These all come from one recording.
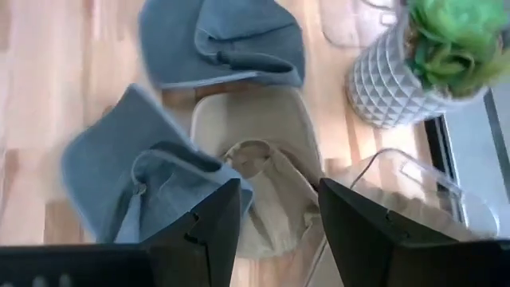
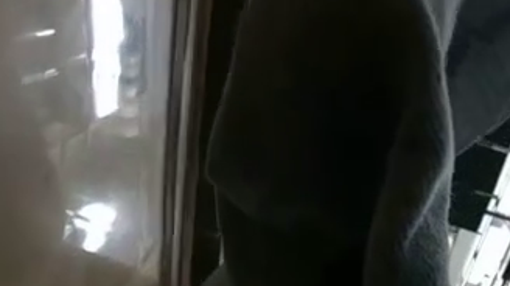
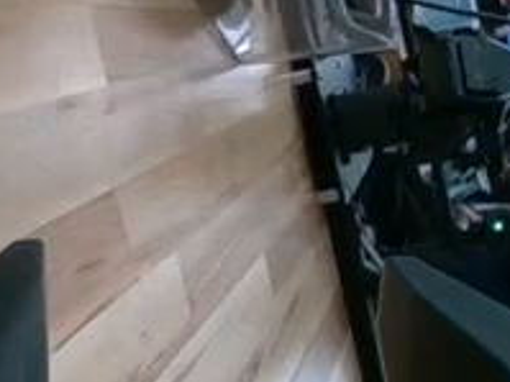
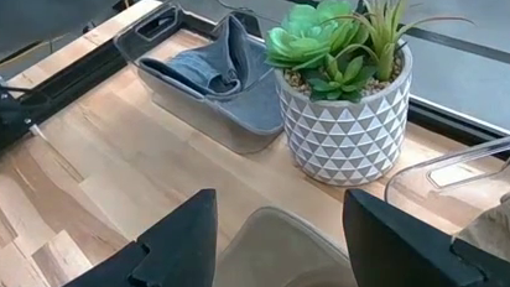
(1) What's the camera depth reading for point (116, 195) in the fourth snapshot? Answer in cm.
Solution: Around 49.2 cm.
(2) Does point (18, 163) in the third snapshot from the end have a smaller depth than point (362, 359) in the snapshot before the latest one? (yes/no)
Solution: Yes.
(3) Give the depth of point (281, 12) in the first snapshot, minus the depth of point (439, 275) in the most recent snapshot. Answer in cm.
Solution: 30.7 cm.
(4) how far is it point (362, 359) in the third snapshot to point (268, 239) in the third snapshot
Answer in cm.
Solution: Around 23.9 cm.
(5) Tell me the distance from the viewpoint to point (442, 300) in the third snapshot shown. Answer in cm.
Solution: Around 9.6 cm.
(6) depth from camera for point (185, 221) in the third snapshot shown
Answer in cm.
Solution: Around 44.9 cm.
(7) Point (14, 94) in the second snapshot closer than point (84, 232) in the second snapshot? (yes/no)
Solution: Yes.
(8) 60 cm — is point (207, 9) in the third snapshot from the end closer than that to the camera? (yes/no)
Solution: Yes.
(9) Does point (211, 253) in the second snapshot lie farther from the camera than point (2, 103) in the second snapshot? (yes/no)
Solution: Yes.
